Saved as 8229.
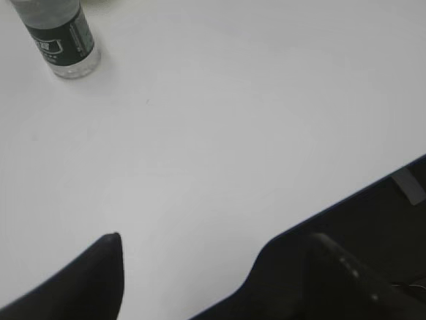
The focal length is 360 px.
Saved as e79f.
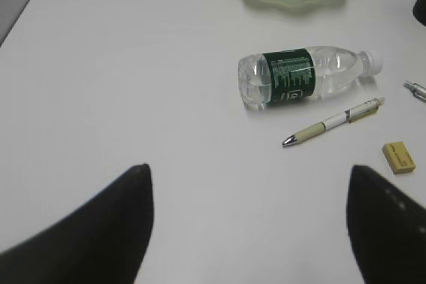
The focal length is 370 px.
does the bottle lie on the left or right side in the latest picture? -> Right.
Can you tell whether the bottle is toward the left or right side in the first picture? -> Left.
